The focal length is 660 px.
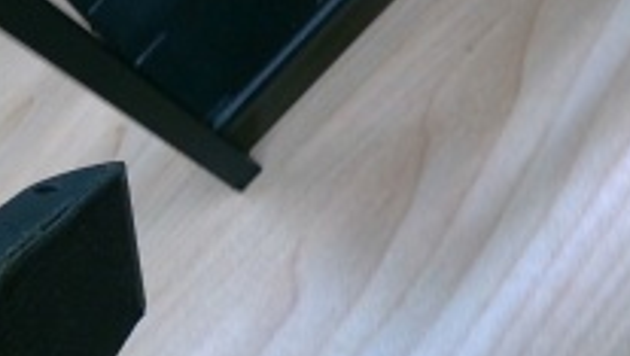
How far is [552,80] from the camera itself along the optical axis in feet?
0.551

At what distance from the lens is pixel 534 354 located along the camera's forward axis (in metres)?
0.145

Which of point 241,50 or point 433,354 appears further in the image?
point 241,50

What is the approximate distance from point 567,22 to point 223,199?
0.114m

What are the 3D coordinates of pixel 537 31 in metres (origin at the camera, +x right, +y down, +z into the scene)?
(0.061, -0.040, 0.177)

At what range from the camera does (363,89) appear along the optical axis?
200 millimetres

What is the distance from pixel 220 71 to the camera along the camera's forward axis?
22.1 cm

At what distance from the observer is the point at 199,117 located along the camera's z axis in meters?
0.194

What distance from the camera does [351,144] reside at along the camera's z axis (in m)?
0.192

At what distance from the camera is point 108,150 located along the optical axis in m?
0.250

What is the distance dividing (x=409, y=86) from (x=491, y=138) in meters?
0.033

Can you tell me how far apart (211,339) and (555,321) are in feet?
0.316

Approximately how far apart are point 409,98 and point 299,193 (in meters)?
0.042

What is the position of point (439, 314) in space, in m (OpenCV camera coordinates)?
(0.031, 0.034, 0.159)

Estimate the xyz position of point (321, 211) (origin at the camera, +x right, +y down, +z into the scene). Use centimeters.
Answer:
(0.2, 1.0, 18.8)

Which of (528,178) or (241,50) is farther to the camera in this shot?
(241,50)

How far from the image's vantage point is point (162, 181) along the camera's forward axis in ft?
0.749

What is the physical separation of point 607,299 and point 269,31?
0.436 ft

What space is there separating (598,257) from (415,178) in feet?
0.172

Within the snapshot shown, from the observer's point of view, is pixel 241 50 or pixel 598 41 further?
pixel 241 50

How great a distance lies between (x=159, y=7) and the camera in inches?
10.12
